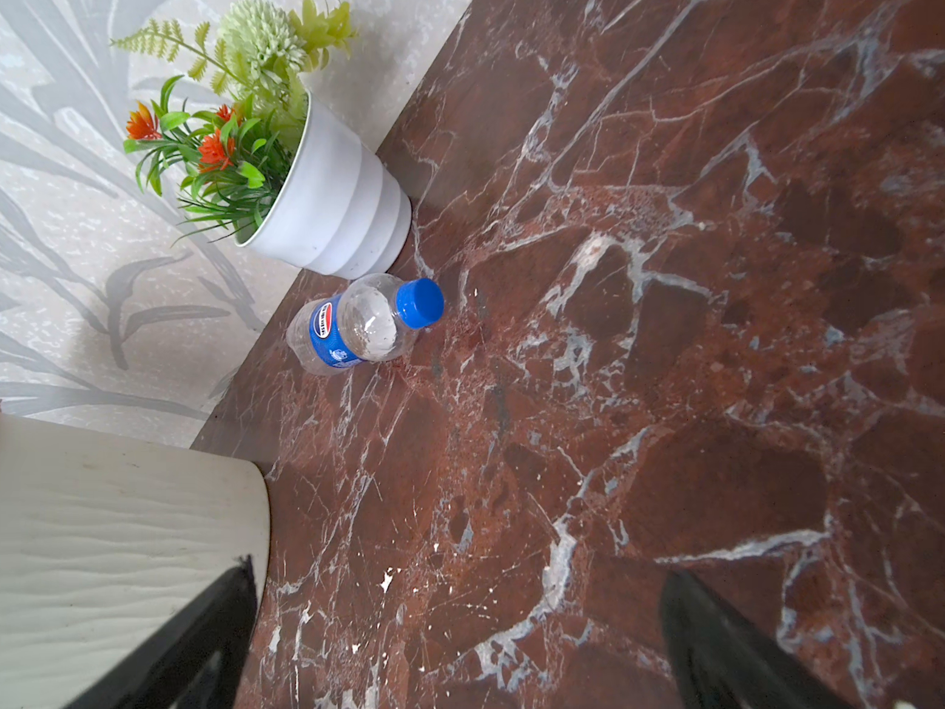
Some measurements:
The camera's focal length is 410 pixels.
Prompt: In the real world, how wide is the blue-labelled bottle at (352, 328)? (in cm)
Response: 6

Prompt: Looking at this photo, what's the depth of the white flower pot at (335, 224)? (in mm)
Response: 321

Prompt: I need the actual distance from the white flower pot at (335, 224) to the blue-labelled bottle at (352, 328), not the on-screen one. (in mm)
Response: 85

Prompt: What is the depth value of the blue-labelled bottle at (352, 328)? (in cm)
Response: 29

